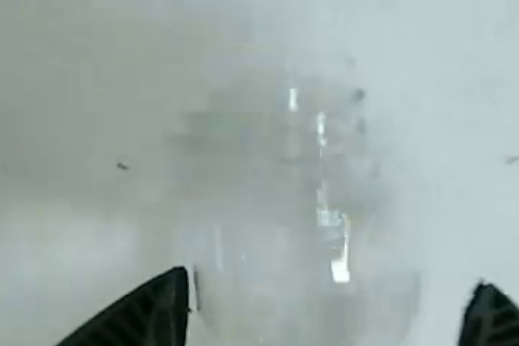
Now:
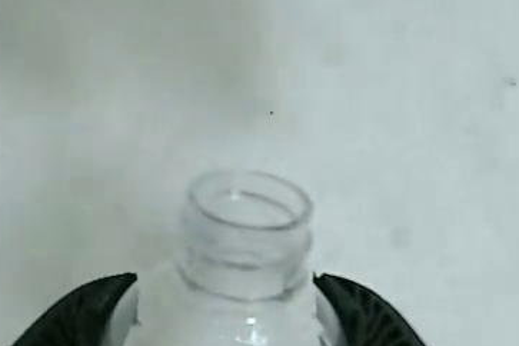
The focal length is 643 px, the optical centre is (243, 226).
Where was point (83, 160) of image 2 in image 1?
out of view
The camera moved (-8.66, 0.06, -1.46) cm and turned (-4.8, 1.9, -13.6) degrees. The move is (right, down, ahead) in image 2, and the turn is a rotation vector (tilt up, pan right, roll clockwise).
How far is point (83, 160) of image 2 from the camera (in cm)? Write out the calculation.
Match in image 1: out of view, so can't triangulate
Depth ≈ 15.7 cm
